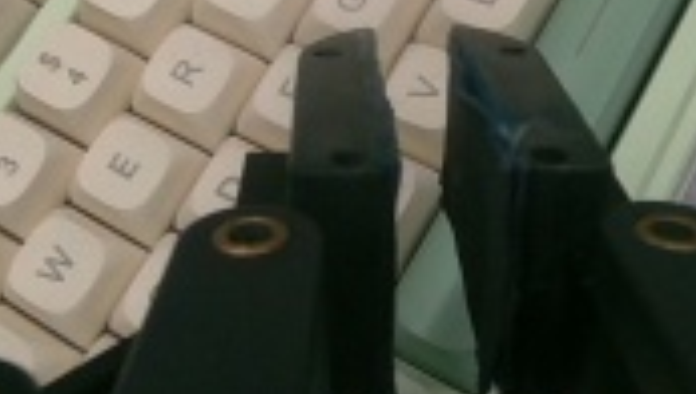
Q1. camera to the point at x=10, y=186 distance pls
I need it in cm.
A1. 14.2 centimeters

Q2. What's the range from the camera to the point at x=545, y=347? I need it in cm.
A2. 8.6 centimeters

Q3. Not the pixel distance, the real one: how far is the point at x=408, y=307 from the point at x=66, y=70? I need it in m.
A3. 0.070 meters

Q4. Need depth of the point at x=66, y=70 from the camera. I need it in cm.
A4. 14.7 centimeters

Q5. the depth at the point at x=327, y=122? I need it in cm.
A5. 8.9 centimeters

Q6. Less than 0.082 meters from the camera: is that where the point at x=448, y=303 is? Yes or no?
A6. no

